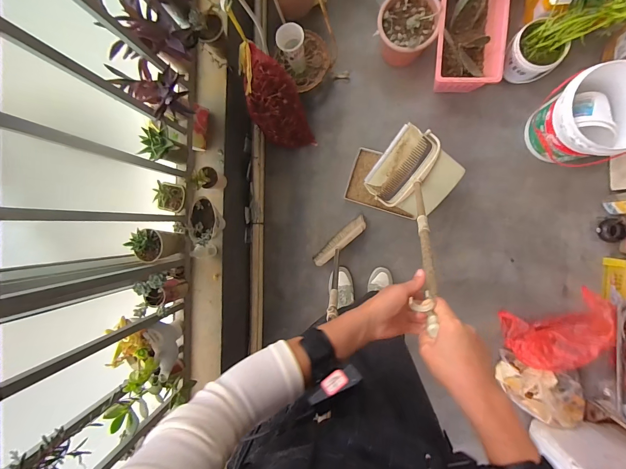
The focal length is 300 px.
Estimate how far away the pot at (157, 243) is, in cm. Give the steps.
Opposite edges: (123, 244), (184, 244)
True size ≈ 16.5 cm
Apparent size = 184 - 123 = 61 px
Distance from the camera = focal length × true size / apparent size = 300 × 16.5 / 61 = 81.1 cm
